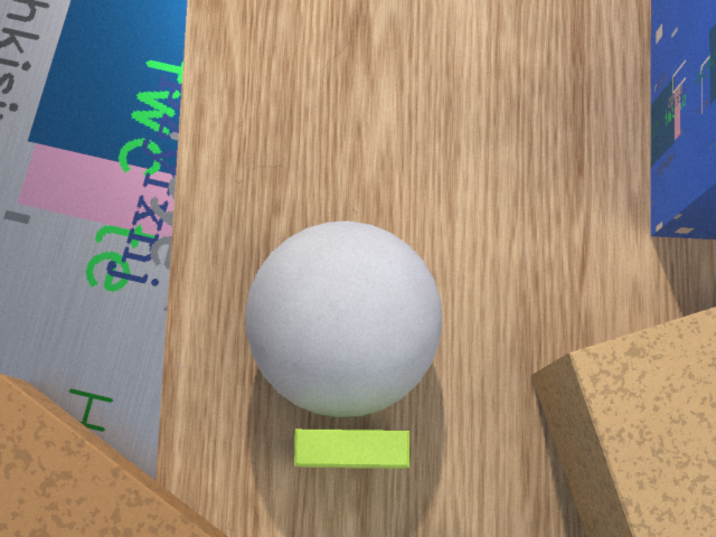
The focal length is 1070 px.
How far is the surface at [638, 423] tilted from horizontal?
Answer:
roughly 0°
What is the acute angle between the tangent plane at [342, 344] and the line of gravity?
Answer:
roughly 67°
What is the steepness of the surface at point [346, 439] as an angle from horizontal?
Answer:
roughly 0°
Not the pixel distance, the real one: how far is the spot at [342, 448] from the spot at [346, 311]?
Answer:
roughly 0.044 metres
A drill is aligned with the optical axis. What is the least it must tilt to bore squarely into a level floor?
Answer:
roughly 11°
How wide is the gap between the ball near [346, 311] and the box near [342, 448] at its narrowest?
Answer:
roughly 0.005 metres
